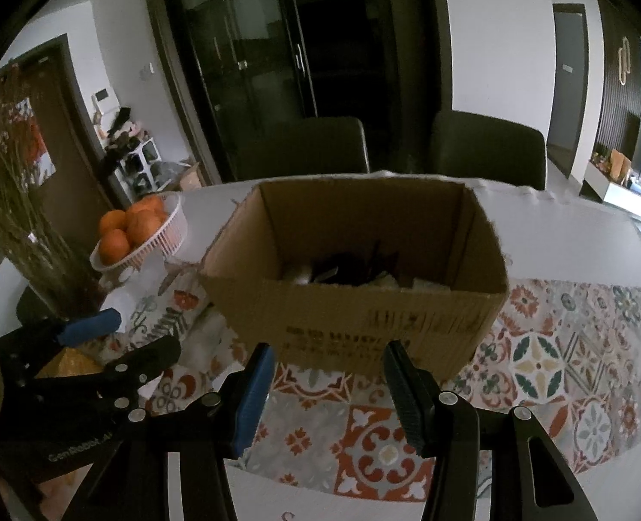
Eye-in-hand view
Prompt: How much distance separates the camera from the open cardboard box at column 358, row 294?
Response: 162 mm

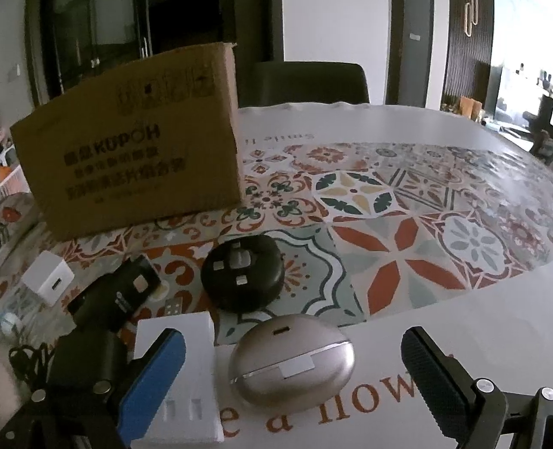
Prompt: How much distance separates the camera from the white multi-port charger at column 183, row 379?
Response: 110 mm

